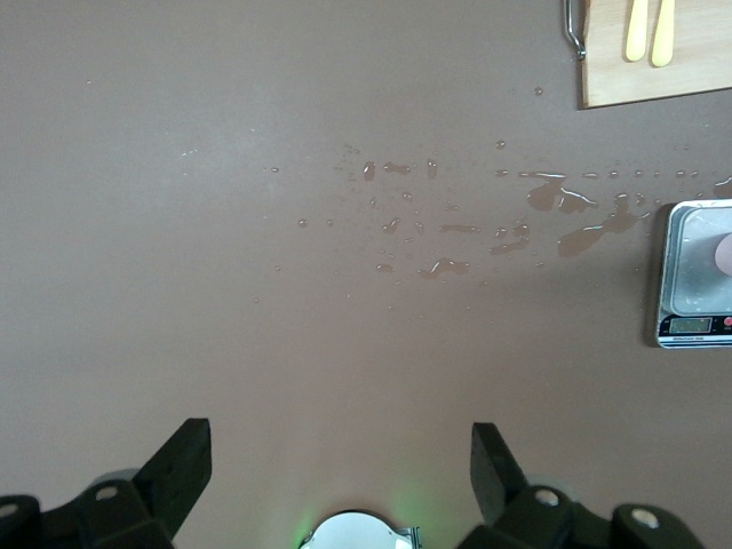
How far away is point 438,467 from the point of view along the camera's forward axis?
0.70 metres

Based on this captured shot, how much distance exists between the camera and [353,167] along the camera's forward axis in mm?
592

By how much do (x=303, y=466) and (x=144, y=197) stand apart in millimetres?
471

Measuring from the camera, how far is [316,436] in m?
0.69

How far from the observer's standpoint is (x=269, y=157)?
0.59 metres

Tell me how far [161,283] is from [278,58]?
0.35 meters

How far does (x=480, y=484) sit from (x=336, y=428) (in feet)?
1.92

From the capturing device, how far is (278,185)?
23.70 inches

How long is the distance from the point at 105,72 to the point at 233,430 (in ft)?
1.77

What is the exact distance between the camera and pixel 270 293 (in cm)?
63.9

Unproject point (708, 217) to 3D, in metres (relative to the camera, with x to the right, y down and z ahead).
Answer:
(0.427, -0.077, 0.553)

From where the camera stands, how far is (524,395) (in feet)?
2.17

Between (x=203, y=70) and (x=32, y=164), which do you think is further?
(x=32, y=164)

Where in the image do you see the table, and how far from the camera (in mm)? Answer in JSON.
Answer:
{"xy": [337, 447], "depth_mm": 696}

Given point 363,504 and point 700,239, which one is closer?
point 700,239

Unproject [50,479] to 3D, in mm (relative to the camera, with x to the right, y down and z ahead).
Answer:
(-530, 333, 731)

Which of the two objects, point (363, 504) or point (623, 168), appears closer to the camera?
point (623, 168)

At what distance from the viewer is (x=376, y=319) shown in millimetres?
643
